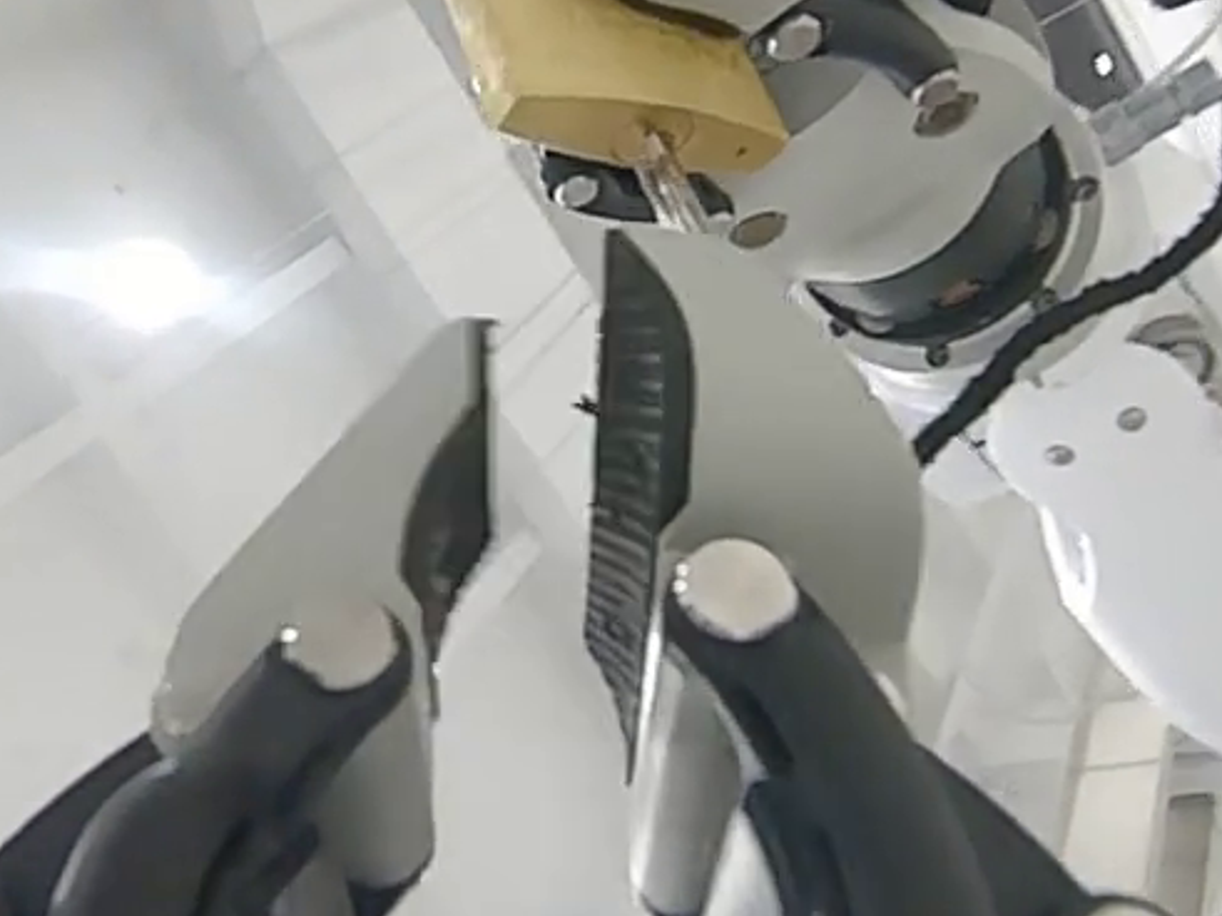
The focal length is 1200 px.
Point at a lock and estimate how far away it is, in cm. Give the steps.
Location: (588, 43)
Opposite edges: (536, 149), (623, 4)
Span in the image = √((623 - 536)² + (149 - 4)²) = 169 px
True span ≈ 2.2 cm
Depth = focal length · true span / span in the image = 1200 · 2.2 / 169 = 15.6 cm
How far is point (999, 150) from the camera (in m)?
0.215
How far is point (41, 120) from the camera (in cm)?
360.8
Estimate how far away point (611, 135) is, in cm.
14.9
